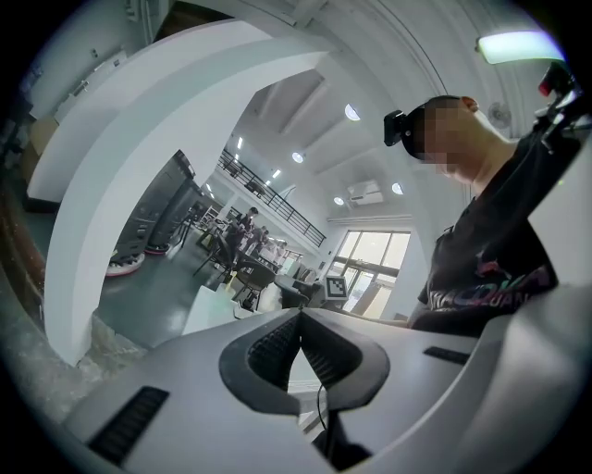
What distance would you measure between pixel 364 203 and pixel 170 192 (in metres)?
6.730

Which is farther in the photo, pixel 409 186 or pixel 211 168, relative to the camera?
pixel 211 168

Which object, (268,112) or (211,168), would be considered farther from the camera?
(268,112)

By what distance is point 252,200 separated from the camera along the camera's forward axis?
5.890m

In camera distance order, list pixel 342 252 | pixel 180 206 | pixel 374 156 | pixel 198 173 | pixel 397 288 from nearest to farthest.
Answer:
pixel 180 206
pixel 198 173
pixel 397 288
pixel 374 156
pixel 342 252

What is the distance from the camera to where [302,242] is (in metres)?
6.798

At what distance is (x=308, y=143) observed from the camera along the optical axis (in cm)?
569.6

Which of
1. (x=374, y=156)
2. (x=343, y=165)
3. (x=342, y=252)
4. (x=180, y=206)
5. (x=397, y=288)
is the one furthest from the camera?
(x=342, y=252)

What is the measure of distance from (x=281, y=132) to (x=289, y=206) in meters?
3.660

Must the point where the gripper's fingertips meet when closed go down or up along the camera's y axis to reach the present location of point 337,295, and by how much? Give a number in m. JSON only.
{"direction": "down", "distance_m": 0.090}

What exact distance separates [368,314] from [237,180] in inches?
287.90

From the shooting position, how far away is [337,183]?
21.595ft

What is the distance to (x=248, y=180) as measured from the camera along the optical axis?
20.151 feet

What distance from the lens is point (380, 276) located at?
4611mm

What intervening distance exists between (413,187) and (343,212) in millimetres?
5779

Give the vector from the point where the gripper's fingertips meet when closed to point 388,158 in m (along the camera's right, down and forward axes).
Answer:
(1.001, -0.939, 1.178)

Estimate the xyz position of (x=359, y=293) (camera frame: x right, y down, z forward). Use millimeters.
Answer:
(2328, 2152, 4855)

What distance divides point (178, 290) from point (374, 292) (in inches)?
208.14

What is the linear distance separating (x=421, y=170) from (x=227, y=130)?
3.559 metres

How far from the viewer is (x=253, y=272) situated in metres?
1.635

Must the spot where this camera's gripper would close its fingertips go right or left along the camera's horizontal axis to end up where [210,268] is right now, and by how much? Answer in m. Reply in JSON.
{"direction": "left", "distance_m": 1.588}

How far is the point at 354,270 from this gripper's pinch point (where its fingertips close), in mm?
6214

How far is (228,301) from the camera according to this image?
528mm

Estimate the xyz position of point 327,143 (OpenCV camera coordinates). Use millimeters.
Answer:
(1239, -3895, 5114)

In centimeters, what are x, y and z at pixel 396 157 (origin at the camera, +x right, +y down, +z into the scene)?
(107.4, -87.2, 122.0)

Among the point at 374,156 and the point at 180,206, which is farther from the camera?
the point at 374,156

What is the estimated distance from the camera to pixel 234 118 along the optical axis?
2.248m
